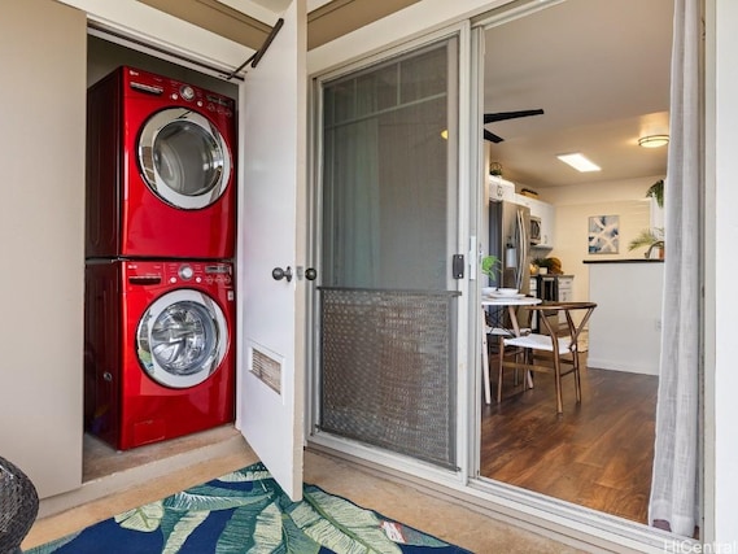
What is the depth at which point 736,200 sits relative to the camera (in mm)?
1372

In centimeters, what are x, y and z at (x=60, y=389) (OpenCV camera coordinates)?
(-126, 46, 185)

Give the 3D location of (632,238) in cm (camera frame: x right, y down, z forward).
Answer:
(389, -58, 695)

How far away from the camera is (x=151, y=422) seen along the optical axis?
7.41 ft

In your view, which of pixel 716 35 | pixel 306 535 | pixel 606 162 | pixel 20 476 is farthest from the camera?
pixel 606 162

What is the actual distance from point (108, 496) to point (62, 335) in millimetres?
735

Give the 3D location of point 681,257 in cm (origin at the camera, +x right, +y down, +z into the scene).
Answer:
(102, -6, 154)

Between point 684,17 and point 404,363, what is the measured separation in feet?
5.43

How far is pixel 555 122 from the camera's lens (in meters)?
4.36

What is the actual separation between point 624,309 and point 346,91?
12.3 feet

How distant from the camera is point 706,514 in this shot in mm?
1412

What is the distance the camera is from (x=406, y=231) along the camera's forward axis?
217cm

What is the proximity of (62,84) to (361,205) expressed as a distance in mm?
1380

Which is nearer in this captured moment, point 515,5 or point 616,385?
point 515,5

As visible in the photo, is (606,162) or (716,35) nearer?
(716,35)

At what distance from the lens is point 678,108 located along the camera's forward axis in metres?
1.56

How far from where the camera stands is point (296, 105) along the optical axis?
1.83m

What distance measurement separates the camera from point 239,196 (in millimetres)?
2567

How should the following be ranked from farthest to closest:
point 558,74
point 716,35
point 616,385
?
point 616,385
point 558,74
point 716,35

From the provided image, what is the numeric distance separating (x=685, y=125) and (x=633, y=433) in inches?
80.0

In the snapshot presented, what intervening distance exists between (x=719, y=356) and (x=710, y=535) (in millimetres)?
534

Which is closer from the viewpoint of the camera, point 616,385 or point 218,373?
point 218,373

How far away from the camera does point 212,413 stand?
98.1 inches
